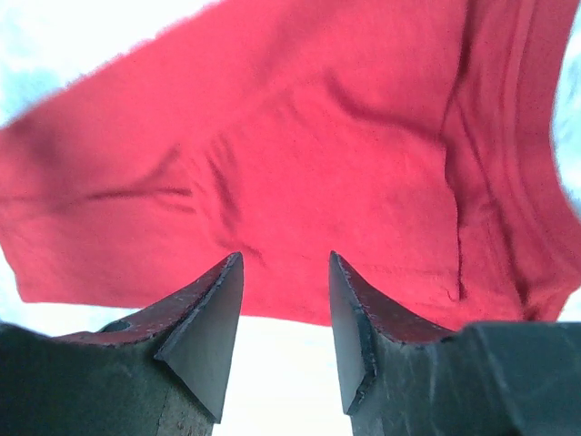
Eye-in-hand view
the point at (360, 25) distance from lens - 208 mm
the point at (538, 389) or the point at (295, 147) farther away - the point at (295, 147)
the point at (543, 49) / the point at (295, 147) distance - 151 mm
depth at the point at (255, 135) - 266 mm
